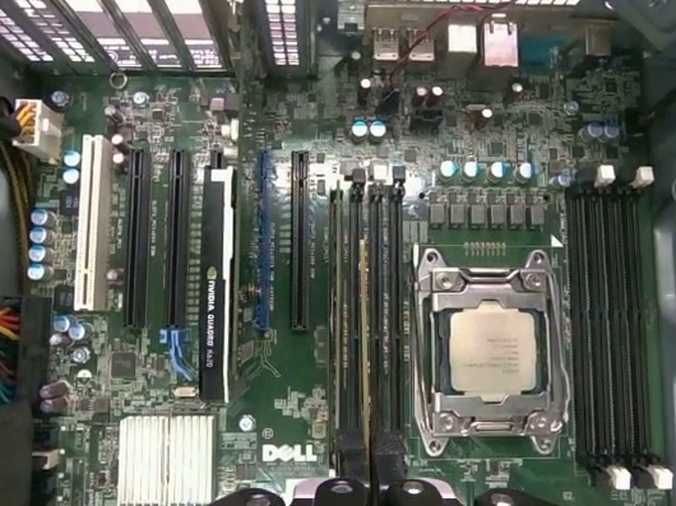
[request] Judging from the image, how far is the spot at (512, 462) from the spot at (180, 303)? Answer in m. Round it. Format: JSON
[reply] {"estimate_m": 0.18}
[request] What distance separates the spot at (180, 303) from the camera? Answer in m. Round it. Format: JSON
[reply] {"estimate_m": 0.25}
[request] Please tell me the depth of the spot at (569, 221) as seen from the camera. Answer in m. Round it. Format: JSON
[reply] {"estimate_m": 0.26}
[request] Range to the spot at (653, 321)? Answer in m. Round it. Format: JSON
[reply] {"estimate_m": 0.26}
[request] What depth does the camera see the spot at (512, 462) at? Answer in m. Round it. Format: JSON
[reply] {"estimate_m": 0.25}
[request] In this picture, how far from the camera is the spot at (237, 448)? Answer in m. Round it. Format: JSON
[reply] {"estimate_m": 0.25}
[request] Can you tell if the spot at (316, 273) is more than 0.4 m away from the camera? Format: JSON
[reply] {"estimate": false}
